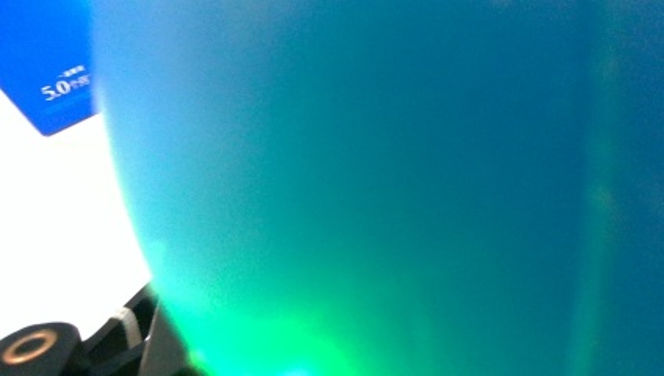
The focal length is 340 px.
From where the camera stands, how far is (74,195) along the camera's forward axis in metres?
0.225

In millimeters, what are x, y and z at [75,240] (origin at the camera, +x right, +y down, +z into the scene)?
(-152, 32, 201)

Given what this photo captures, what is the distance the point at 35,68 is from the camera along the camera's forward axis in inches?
9.70

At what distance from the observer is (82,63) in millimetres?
264

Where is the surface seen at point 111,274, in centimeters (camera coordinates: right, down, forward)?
(-12.0, 4.8, 18.4)

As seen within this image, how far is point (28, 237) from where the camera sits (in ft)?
0.669

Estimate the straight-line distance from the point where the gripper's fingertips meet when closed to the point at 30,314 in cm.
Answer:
18.2

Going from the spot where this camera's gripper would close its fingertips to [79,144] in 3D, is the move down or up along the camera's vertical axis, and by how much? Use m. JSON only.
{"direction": "up", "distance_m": 0.040}

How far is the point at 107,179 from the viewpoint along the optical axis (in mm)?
233

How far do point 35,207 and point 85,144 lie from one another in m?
0.061

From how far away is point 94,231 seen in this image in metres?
0.205

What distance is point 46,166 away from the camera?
0.246 m

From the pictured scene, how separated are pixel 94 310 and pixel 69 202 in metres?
0.089

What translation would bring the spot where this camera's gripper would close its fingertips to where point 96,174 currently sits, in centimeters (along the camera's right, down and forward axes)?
(-17.4, -1.6, 12.5)

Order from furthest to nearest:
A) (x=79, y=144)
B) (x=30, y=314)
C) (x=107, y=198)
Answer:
(x=79, y=144) > (x=107, y=198) > (x=30, y=314)

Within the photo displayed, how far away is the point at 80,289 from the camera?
180mm

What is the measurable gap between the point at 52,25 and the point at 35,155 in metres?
0.096

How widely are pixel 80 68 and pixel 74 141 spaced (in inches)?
2.29

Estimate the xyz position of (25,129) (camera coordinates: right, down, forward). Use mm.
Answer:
(-252, -48, 279)

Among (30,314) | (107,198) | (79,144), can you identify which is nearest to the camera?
(30,314)

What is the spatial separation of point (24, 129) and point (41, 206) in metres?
0.106

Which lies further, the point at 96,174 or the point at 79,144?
the point at 79,144

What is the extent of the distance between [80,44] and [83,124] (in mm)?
62

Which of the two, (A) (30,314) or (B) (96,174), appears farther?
(B) (96,174)

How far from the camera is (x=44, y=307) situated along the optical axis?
6.84 inches
